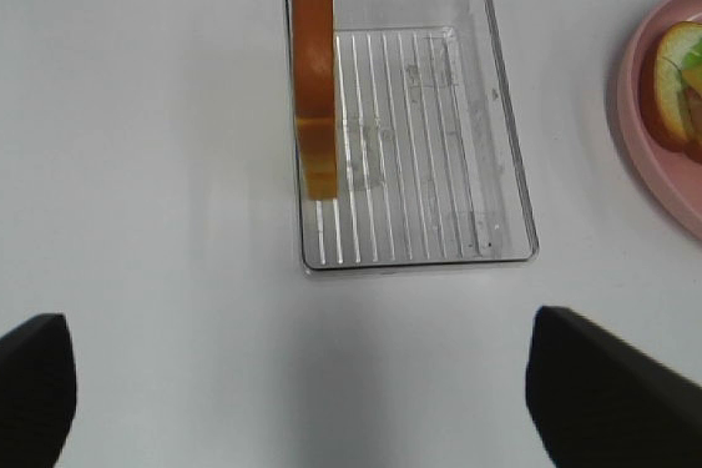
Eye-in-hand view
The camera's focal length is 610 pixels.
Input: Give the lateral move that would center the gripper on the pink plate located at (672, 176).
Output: 24.9 cm right
